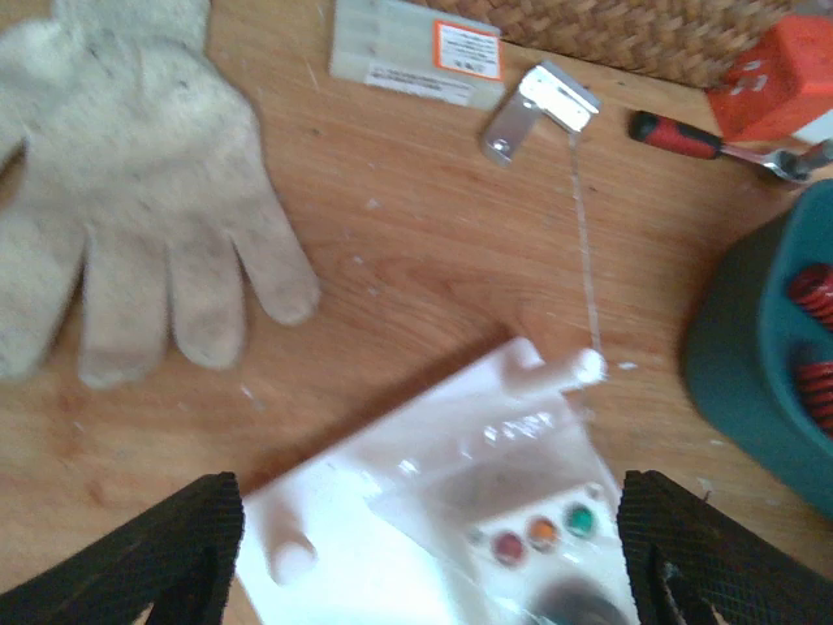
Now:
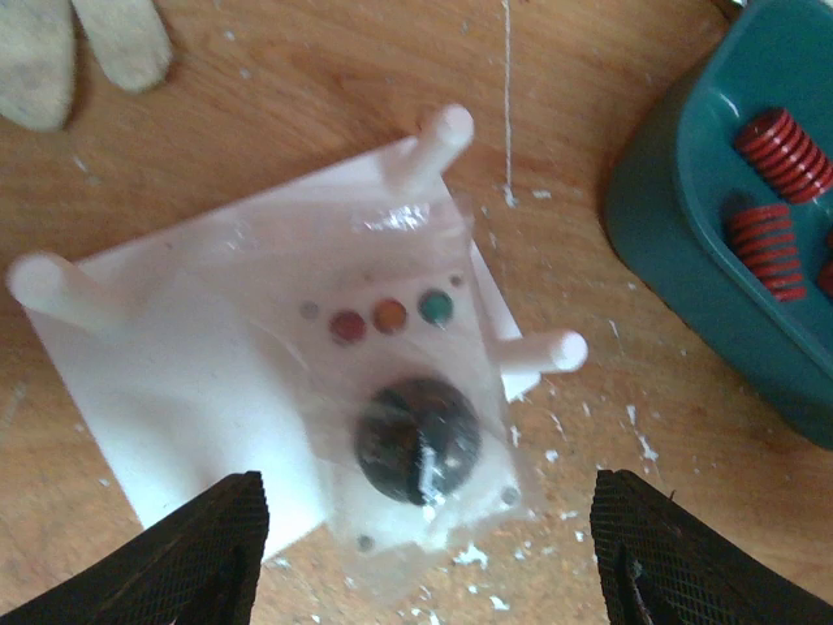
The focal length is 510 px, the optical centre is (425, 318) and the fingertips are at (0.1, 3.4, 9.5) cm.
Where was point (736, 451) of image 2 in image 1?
out of view
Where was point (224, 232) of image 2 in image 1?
[377, 451]
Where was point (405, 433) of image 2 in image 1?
out of view
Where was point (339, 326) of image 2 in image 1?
[501, 548]
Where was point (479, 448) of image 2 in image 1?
out of view
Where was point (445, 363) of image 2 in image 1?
[598, 577]
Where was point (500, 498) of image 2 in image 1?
out of view
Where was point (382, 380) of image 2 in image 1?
[544, 599]
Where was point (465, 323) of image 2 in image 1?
[608, 534]
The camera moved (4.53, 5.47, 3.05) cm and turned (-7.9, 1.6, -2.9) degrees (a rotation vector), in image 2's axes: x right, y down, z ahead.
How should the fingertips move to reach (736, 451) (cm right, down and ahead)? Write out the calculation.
Same point in image 1: out of view, so can't triangulate
Depth by eye ≈ 27.5 cm
Right of the camera ≈ 17.0 cm
Down from the camera ≈ 7.2 cm
Offset = (right, down, depth) - fingertips = (17.0, 7.2, 27.5) - (0.1, 3.4, 9.5) = (16.9, 3.8, 18.0) cm
Would the fingertips close on that exact spot? no
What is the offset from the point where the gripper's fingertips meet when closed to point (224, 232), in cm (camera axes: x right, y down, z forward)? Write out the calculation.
Same point in image 1: (377, 451)
Lens distortion: small
Corrected for the turn = (377, 451) rotated by (7.9, -1.6, 2.9) degrees = (359, 376)
Disparity in y = 376 - 232 = 144 px
Pixels from centre = 376 - 318 = 58 px
Depth = (focal length * move down - pixels from centre * move ahead) / disparity = (510 * 5.47 - 58 * 3.05) / 144 = (2789.7 - 176.9) / 144 = 2612.8 / 144 = 18.1 cm
Right of the camera = (x - centre x) * depth / focal length = (224 - 425) * 18.1 / 510 = -7.1 cm
Down from the camera = (y - centre y) * depth / focal length = (232 - 318) * 18.1 / 510 = -3.1 cm
Offset = (right, down, depth) - fingertips = (-7.1, -3.1, 18.1) - (0.1, 3.4, 9.5) = (-7.2, -6.5, 8.6) cm
Would the fingertips close on that exact spot? no
